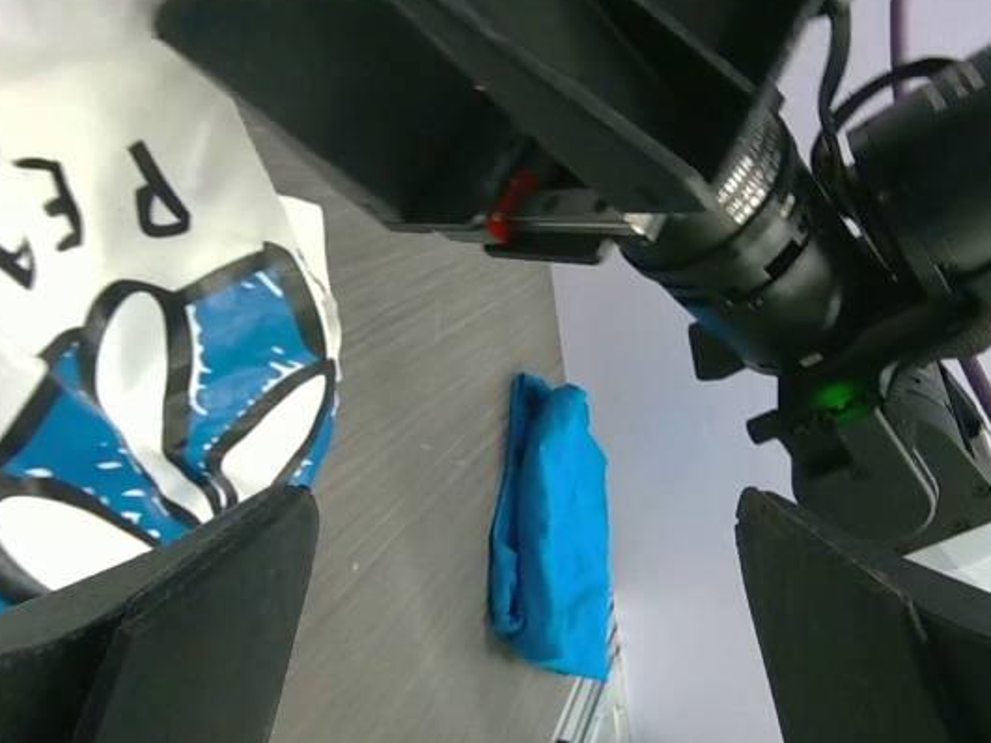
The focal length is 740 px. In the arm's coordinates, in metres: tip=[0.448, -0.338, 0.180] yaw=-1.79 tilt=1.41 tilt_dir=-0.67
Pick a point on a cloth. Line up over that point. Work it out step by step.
Cloth: at (549, 536)
Going straight down, the gripper lands at: (98, 514)
Offset right in the image ≈ 0.370 m
Offset up in the image ≈ 0.010 m, after correcting for the viewing angle (in raw pixels, the point is below the landing spot)
Image right, in the arm's axes = (cos(yaw), sin(yaw)) = (cos(-1.79), sin(-1.79)) = (-0.217, -0.976)
Image up, in the arm's axes = (-sin(yaw), cos(yaw)) = (0.976, -0.217)
Move = offset right × image right + offset up × image up = 0.370 × (-0.217, -0.976) + 0.010 × (0.976, -0.217) = (-0.071, -0.363) m
New position = tip + move = (0.448, -0.338) + (-0.071, -0.363) = (0.377, -0.701) m
Distance to move = √((-0.071)² + (-0.363)²) = 0.370 m
Lined up already (within 0.02 m)? 0.370 ≥ 0.02, so no
